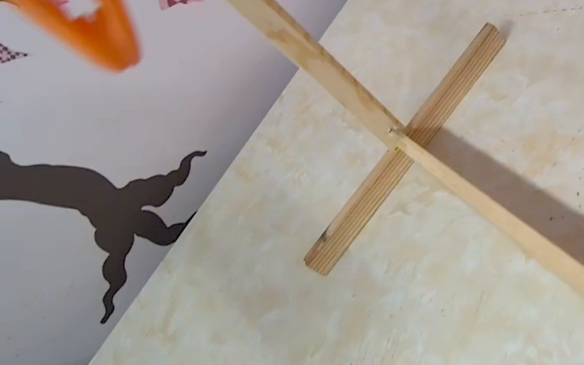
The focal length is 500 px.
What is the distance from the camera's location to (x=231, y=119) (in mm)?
789

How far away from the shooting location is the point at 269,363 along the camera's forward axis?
48.6 centimetres

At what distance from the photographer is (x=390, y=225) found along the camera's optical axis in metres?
0.448

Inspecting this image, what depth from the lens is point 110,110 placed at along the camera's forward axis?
2.388 feet

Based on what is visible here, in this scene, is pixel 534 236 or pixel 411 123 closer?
pixel 534 236

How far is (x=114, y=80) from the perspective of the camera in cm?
71.8

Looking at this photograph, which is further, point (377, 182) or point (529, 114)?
point (377, 182)

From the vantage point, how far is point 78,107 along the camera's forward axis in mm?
714

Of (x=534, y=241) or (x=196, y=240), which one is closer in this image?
(x=534, y=241)

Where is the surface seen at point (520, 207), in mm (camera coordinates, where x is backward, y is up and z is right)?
(-350, -18, 170)

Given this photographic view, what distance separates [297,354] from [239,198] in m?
0.248

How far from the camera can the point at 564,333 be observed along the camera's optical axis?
0.287m

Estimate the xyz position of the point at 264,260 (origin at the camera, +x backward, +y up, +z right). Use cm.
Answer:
(-56.8, -7.5, -2.2)

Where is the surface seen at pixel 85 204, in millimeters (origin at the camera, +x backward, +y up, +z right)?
(-754, -22, -249)

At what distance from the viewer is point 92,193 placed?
75.4 centimetres

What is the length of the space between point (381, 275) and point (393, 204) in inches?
2.52

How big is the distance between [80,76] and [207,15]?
167 millimetres

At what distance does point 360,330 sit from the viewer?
0.420 meters

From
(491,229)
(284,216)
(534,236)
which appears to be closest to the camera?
(534,236)

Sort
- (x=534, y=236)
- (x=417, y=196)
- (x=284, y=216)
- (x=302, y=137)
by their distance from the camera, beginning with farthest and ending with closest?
(x=302, y=137) > (x=284, y=216) > (x=417, y=196) > (x=534, y=236)

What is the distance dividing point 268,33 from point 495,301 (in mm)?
243

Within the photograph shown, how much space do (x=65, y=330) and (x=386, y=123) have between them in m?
0.564

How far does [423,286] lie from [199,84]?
1.564ft
